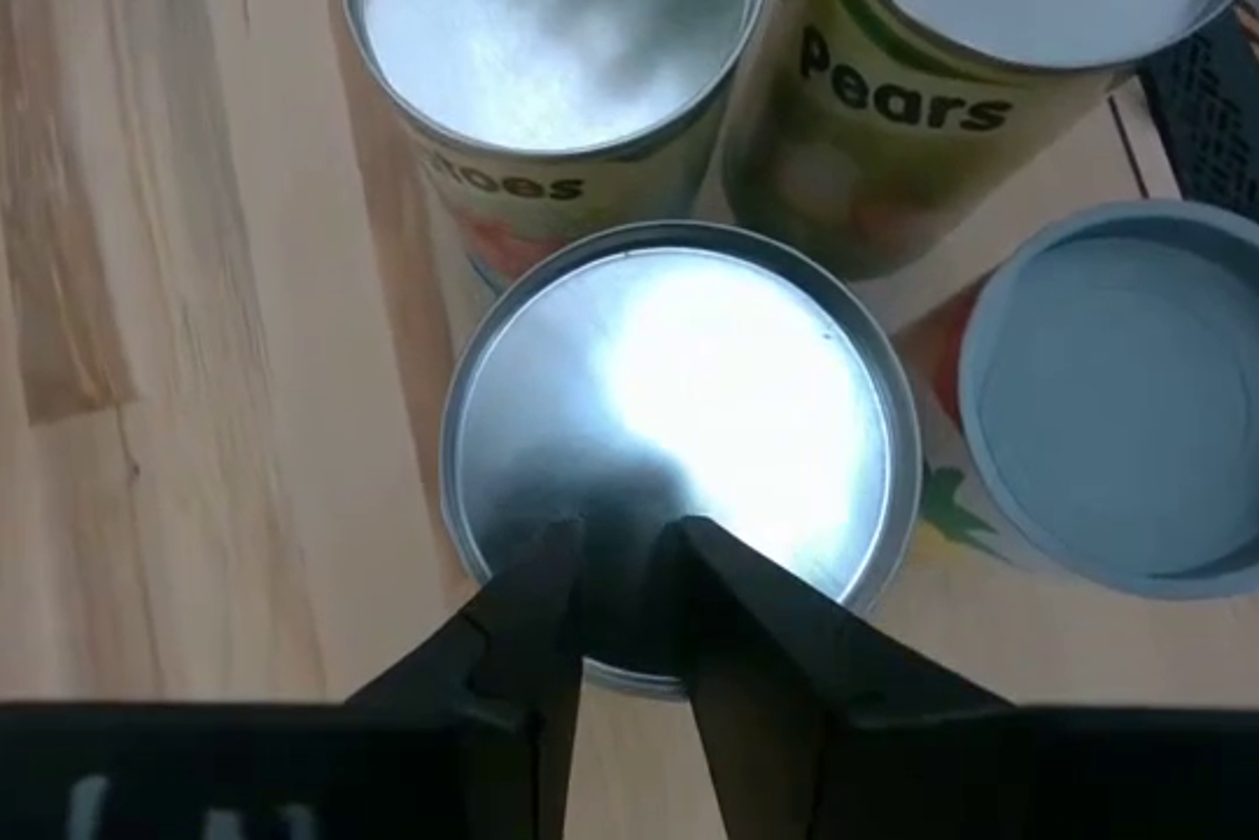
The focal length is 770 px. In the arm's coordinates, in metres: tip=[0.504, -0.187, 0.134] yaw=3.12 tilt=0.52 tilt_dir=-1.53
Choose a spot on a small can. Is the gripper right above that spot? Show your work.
Small can: pixel (910, 96)
Going straight down, the gripper lands at: (632, 557)
Offset right in the image ≈ 0.048 m
Offset up in the image ≈ 0.078 m
Image right, in the arm's axes = (cos(yaw), sin(yaw)) = (cos(3.12), sin(3.12)) = (-1.000, 0.022)
Image up, in the arm's axes = (-sin(yaw), cos(yaw)) = (-0.022, -1.000)
Move = offset right · image right + offset up · image up = 0.048 · (-1.000, 0.022) + 0.078 · (-0.022, -1.000) = (-0.050, -0.077) m
New position = tip + move = (0.504, -0.187) + (-0.050, -0.077) = (0.454, -0.264) m
Length of the move = √((-0.050)² + (-0.077)²) = 0.092 m
Lined up (within 0.02 m)? 0.092 ≥ 0.02, so no
